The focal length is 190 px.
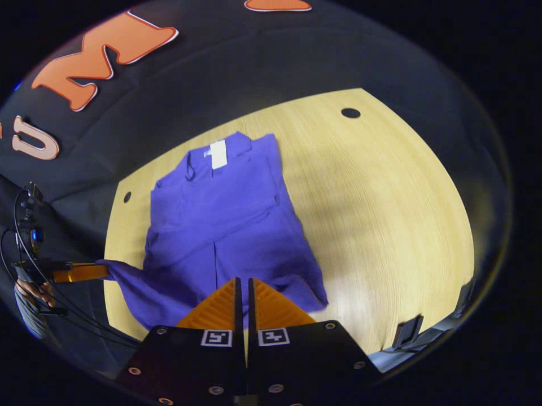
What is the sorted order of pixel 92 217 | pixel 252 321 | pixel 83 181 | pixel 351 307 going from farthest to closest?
pixel 92 217, pixel 83 181, pixel 351 307, pixel 252 321

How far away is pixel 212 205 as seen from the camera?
14.85 inches

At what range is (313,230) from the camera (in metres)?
0.31

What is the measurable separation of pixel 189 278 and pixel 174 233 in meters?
0.13

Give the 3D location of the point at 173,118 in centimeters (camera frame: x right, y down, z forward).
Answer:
(-27.2, -29.0, 42.1)

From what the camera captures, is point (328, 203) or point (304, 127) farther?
point (304, 127)

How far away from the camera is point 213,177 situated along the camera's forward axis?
427mm

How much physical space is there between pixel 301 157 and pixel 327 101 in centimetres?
27.8

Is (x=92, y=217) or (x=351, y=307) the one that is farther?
(x=92, y=217)

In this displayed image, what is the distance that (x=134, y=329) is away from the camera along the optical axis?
0.943 feet

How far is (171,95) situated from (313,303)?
0.59 m

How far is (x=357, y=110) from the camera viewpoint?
1.359 ft

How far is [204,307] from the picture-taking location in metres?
0.09

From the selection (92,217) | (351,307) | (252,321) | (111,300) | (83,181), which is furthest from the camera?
(92,217)

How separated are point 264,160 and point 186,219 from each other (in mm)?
236

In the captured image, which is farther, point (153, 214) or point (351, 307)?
point (153, 214)

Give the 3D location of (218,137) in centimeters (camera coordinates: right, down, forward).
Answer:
(-15.7, -23.4, 51.8)

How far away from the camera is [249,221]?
0.33 m

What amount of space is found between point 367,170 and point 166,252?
1.576ft

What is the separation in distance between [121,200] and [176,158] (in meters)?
0.33

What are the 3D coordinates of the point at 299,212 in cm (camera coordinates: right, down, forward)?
(5.3, 2.0, 33.3)

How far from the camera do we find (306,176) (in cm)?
36.7

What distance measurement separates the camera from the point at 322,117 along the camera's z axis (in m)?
0.44
